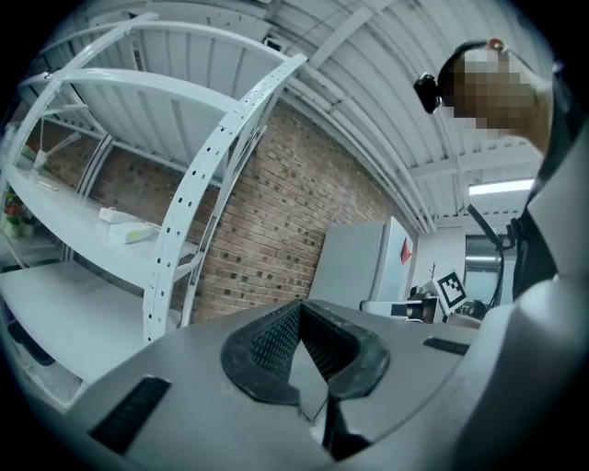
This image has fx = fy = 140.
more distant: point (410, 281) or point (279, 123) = Point (410, 281)
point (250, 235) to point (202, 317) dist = 26.2 in
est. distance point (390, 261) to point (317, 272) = 21.9 in
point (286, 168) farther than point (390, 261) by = 15.0 in
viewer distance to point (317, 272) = 42.5 in
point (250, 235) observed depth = 36.6 in
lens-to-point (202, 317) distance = 29.2 in
